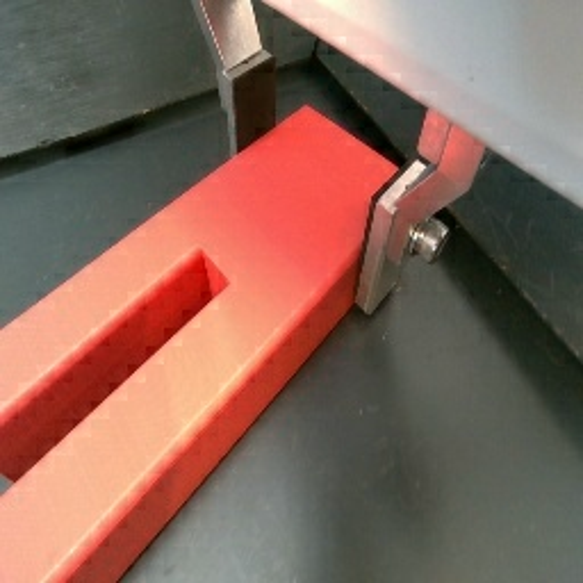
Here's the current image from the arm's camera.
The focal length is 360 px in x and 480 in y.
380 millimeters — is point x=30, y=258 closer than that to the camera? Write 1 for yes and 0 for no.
1
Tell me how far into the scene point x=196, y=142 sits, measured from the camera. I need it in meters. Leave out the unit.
0.197
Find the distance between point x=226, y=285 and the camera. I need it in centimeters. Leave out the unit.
12.6
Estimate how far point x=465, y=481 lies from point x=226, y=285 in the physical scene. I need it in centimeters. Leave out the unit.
9.0
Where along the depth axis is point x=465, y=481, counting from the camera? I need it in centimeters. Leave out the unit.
10.7
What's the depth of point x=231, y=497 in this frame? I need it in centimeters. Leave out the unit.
10.7
